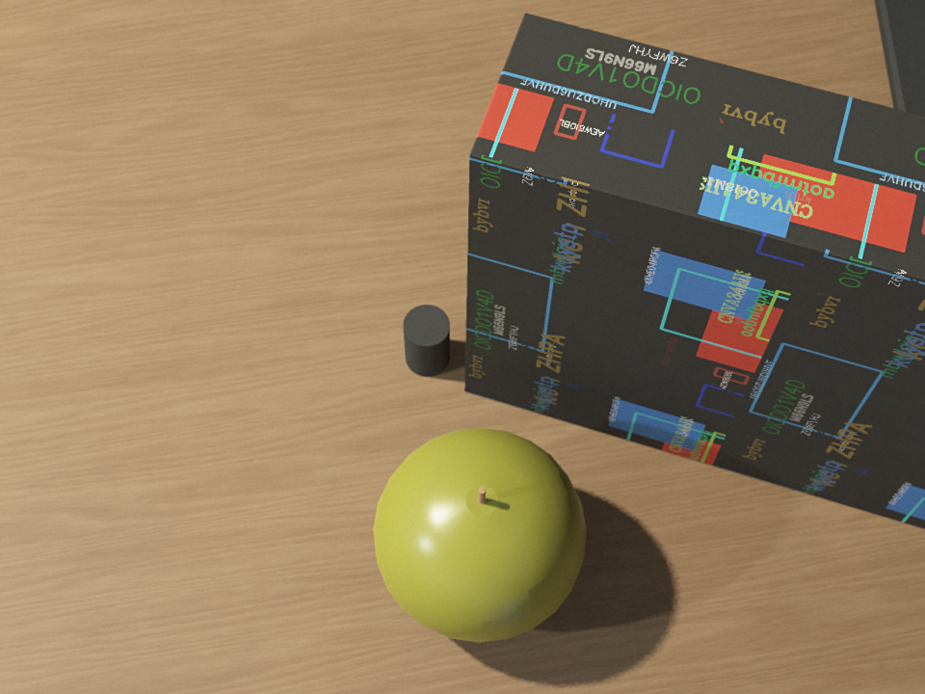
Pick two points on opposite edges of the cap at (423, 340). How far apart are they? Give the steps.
Physical span ~ 1.8 cm
Endpoints: (404, 340), (449, 340)
Span in pixels = 449 - 404 = 45 px
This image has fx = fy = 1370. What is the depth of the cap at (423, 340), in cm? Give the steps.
Distance from the camera = focal length * physical span / span in pixels = 1370 * 1.8 / 45 = 54.8 cm
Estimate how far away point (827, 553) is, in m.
0.538
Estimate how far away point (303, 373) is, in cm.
57.1
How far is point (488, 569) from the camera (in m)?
0.466
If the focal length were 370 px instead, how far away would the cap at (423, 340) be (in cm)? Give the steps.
Distance from the camera = focal length * physical span / span in pixels = 370 * 1.8 / 45 = 14.8 cm
